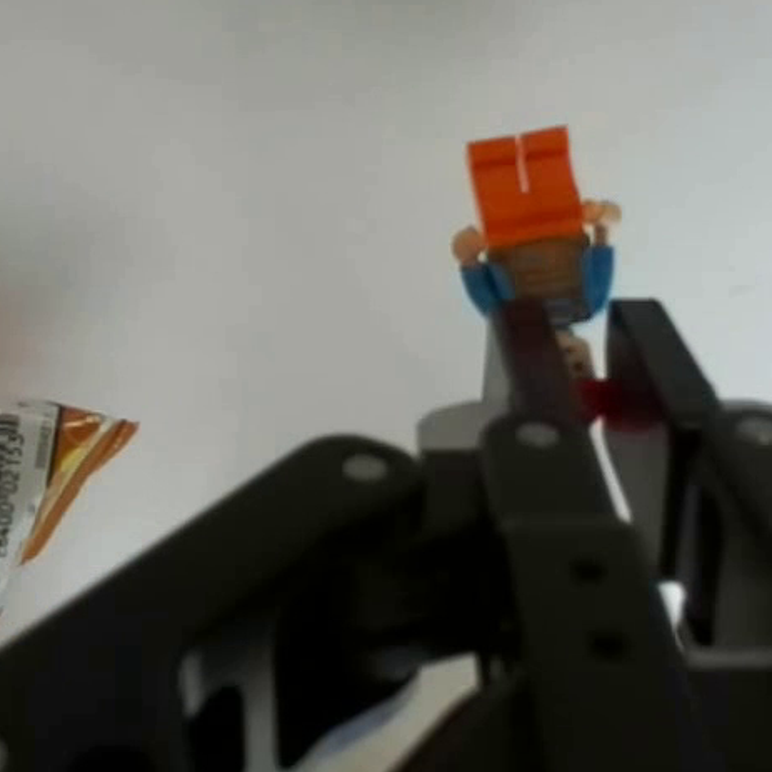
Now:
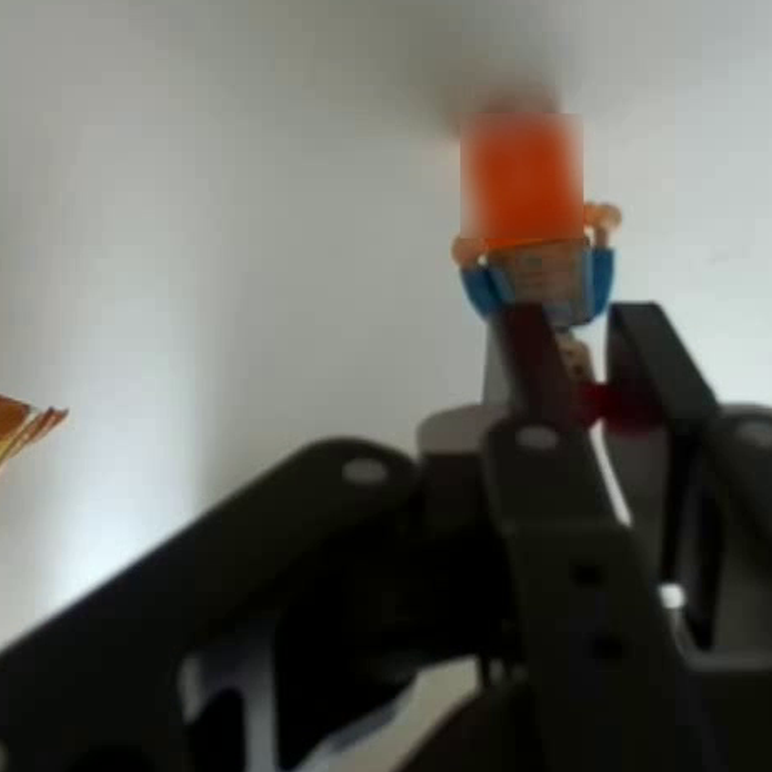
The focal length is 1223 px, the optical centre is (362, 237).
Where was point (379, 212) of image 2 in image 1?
[431, 231]
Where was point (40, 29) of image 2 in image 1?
[146, 10]
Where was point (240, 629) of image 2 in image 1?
on the gripper
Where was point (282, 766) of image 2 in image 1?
on the gripper
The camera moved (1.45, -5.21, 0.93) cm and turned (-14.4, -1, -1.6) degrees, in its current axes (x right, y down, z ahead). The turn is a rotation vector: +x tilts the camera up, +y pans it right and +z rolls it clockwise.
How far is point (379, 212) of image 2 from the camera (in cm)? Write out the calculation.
In image 1: (431, 231)
Lens distortion: small
With the camera's turn undone = (431, 231) rotated by (14.4, 1, 1.6) degrees = (460, -81)
Disparity in y = -81 - 212 = -293 px
Pixels from centre = -81 - 237 = -318 px
Depth = (focal length · move down - pixels from centre · move ahead) / disparity = (1223 · (-5.21) - (-318) · 0.93) / (-293) = (-6371.83 - (-295.74)) / (-293) = -6076.09 / (-293) = 20.7 cm
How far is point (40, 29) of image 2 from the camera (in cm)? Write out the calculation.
In image 1: (146, 10)
Lens distortion: small
With the camera's turn undone = (146, 10) rotated by (14.4, 1, 1.6) degrees = (162, -336)
Disparity in y = -336 - 29 = -365 px
Pixels from centre = -336 - 237 = -573 px
Depth = (focal length · move down - pixels from centre · move ahead) / disparity = (1223 · (-5.21) - (-573) · 0.93) / (-365) = (-6371.83 - (-532.89)) / (-365) = -5838.94 / (-365) = 16.0 cm
